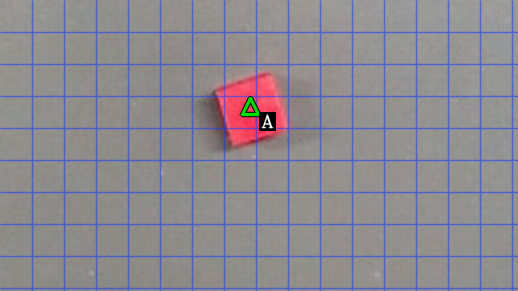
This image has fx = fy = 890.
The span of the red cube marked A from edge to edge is 4.4 cm.
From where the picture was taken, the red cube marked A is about 56.8 cm away.
